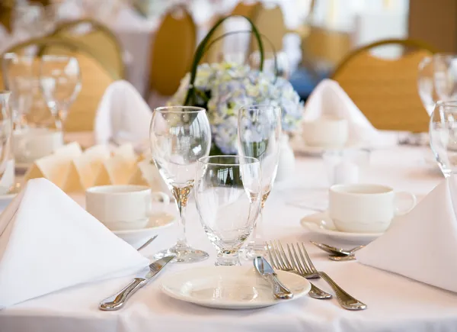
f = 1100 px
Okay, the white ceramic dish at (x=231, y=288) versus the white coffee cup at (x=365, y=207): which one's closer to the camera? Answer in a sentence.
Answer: From the camera's viewpoint, the closer of the white ceramic dish at (x=231, y=288) and the white coffee cup at (x=365, y=207) is the white ceramic dish.
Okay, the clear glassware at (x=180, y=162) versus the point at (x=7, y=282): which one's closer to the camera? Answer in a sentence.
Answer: From the camera's viewpoint, the closer of the clear glassware at (x=180, y=162) and the point at (x=7, y=282) is the point at (x=7, y=282).
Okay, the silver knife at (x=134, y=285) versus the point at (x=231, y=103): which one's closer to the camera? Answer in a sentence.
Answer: From the camera's viewpoint, the closer of the silver knife at (x=134, y=285) and the point at (x=231, y=103) is the silver knife at (x=134, y=285).
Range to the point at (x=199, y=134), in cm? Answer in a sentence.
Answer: The point at (x=199, y=134) appears at a camera distance of 132.7 centimeters.
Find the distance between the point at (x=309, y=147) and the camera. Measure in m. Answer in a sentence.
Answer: Seen from the camera, the point at (x=309, y=147) lies at a depth of 2.011 meters.
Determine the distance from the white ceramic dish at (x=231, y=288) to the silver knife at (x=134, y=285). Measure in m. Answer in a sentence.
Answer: The actual distance between the white ceramic dish at (x=231, y=288) and the silver knife at (x=134, y=285) is close to 0.106 meters.
